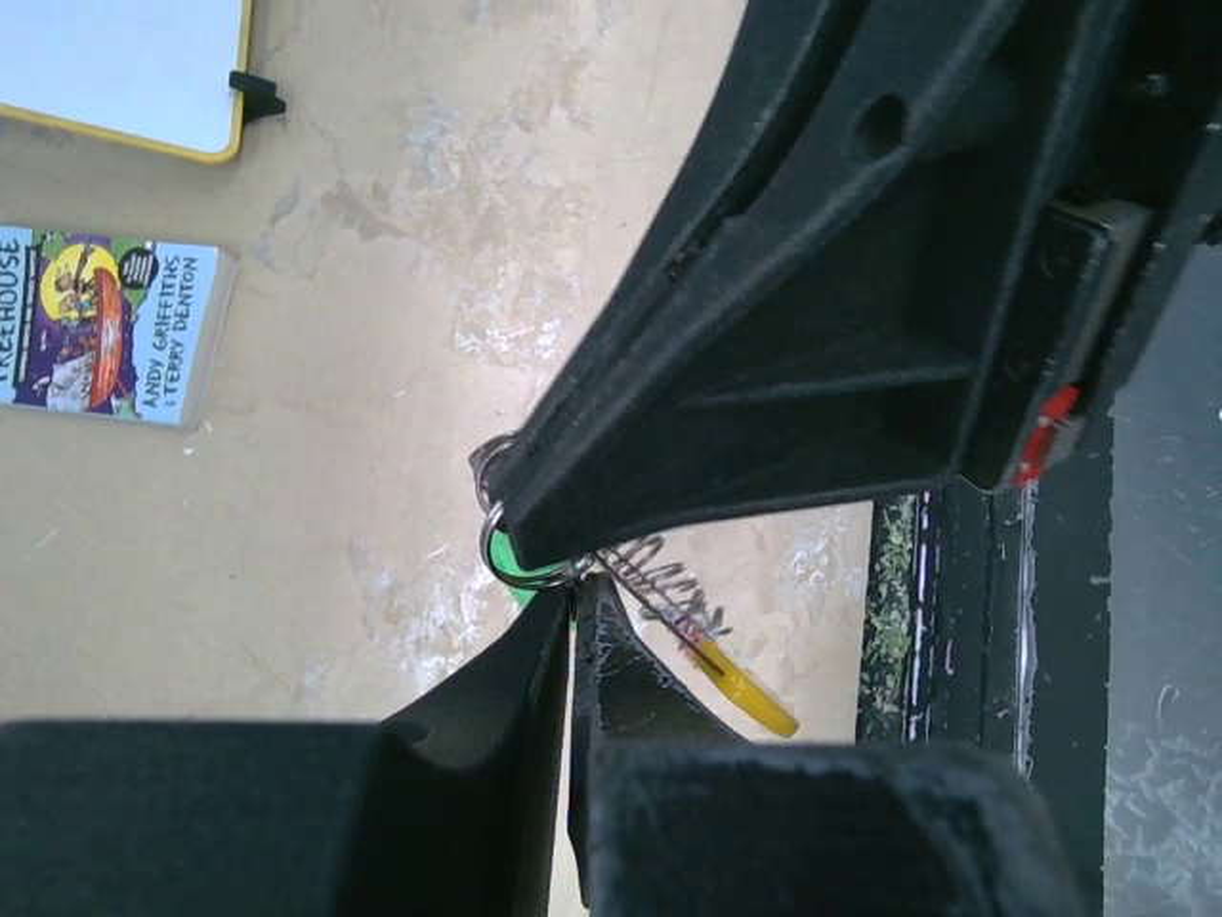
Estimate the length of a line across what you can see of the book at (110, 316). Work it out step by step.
Actual span ≈ 13.1 cm
Edge pixels: (99, 414), (119, 237)
Span in the image = √((119 - 99)² + (414 - 237)²) = 178 px
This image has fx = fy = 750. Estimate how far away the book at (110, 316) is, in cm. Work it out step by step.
Distance = focal length × actual span / span in the image = 750 × 13.1 / 178 = 55.2 cm
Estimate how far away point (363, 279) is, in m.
0.54
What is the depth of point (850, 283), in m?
0.12
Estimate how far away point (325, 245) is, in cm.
54.4
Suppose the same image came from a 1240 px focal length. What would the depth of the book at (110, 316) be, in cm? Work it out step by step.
Distance = focal length × actual span / span in the image = 1240 × 13.1 / 178 = 91.3 cm
